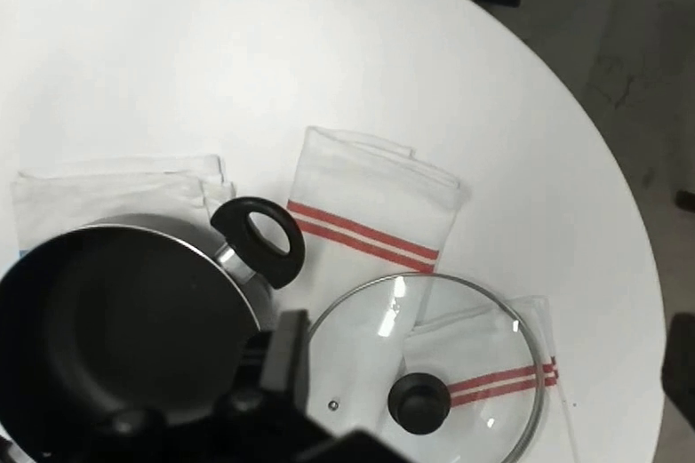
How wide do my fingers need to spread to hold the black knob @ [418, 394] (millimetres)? Around 57 millimetres, I'd say.
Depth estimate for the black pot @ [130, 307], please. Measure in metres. It's about 0.650 metres away.
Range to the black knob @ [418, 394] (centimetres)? Close to 61.8 centimetres.
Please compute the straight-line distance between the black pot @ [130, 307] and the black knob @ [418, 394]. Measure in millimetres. Roughly 297 millimetres in a straight line.
